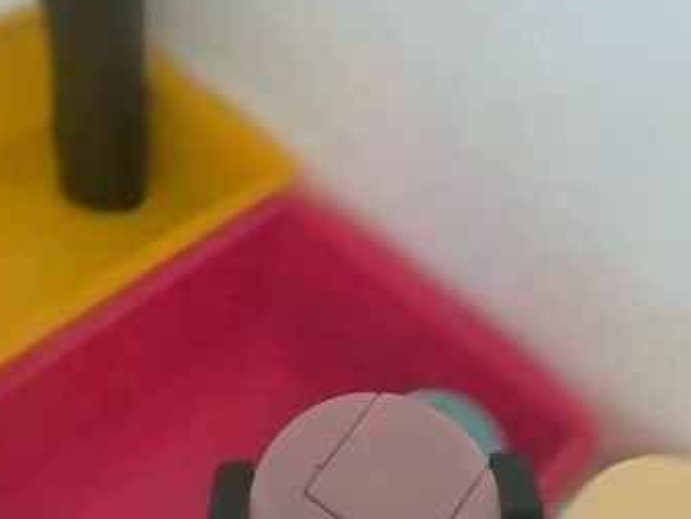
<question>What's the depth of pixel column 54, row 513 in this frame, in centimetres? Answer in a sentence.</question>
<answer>In camera coordinates, pixel column 54, row 513 has a depth of 31.9 cm.</answer>
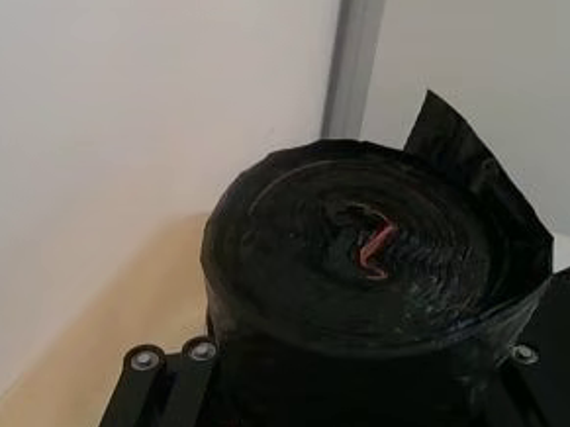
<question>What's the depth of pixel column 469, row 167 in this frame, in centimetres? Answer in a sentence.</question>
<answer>In camera coordinates, pixel column 469, row 167 has a depth of 14.3 cm.</answer>
